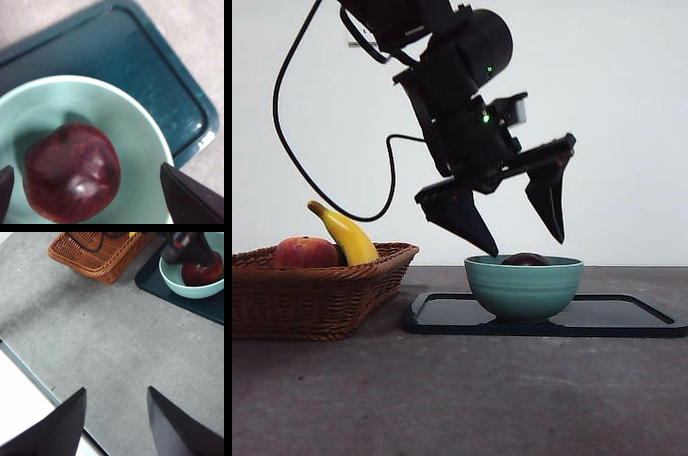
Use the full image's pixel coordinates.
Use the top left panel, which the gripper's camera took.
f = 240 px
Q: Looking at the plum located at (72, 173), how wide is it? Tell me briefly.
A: Approximately 2.4 inches.
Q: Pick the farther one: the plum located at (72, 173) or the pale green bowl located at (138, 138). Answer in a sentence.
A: That would be the pale green bowl.
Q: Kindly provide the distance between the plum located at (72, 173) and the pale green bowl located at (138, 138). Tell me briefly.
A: Best guess: 2.1 inches.
